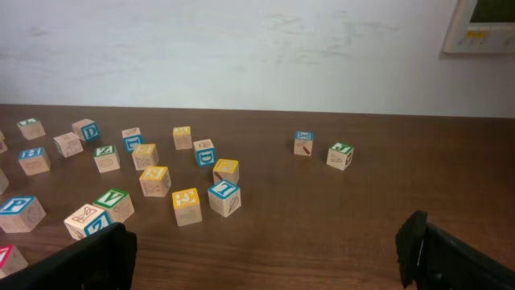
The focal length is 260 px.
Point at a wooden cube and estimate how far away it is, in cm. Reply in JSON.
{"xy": [22, 212], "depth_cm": 30.4}
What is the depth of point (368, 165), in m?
0.437
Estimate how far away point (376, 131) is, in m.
0.547
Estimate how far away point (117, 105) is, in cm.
66.4
